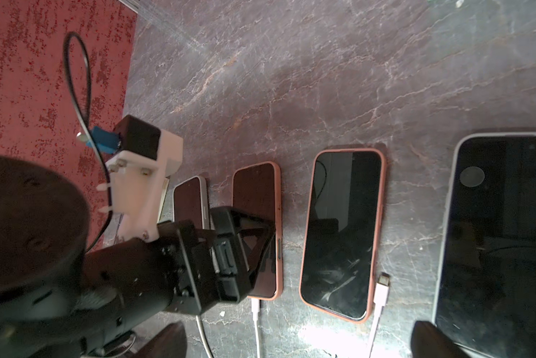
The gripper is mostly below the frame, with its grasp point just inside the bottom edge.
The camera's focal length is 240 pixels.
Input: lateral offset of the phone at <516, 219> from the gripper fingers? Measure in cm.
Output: 15.4 cm to the right
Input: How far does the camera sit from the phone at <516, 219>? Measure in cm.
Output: 17.0 cm
